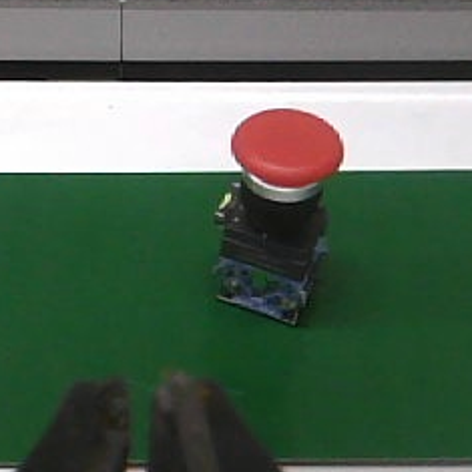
Query: How wide is the red button at (288, 147) from the gripper's point of view? A rough figure will do. Write numbers in words.
Result: four centimetres
